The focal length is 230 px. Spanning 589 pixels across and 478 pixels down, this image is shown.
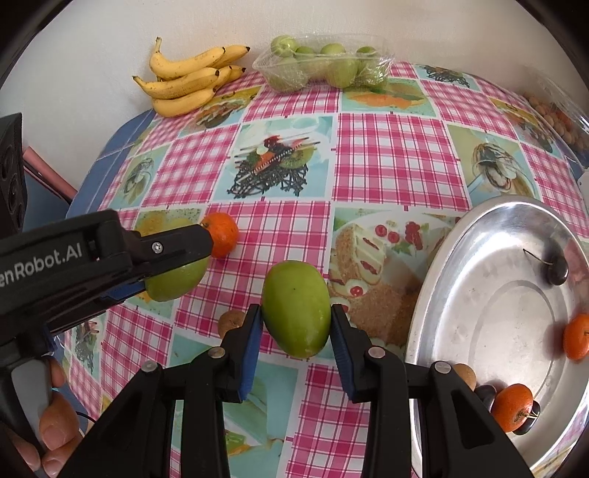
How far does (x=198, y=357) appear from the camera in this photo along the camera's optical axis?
0.072 metres

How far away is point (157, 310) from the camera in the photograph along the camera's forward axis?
186mm

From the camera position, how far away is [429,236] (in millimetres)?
149

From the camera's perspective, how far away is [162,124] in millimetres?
348

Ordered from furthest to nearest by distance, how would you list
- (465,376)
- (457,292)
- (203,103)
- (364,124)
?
(203,103)
(364,124)
(457,292)
(465,376)

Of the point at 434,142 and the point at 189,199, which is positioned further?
the point at 189,199

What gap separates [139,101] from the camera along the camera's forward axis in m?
0.407

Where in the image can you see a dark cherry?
(556, 270)

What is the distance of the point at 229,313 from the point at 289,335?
61mm

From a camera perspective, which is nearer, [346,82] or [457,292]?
[457,292]

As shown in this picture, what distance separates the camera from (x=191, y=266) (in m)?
0.112

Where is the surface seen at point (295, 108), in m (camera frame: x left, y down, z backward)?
(-0.002, -0.178, -0.238)

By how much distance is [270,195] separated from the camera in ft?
0.652

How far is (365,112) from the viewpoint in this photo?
0.211m

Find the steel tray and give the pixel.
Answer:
[489,279]

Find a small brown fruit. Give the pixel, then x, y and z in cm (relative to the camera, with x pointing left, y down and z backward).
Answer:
(230,320), at (4.2, 4.5, -14.2)

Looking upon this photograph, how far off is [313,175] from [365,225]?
0.068 m

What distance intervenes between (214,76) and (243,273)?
0.328 meters

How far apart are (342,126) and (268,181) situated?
0.333ft

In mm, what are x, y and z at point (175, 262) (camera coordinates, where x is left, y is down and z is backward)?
(55, 4, -95)
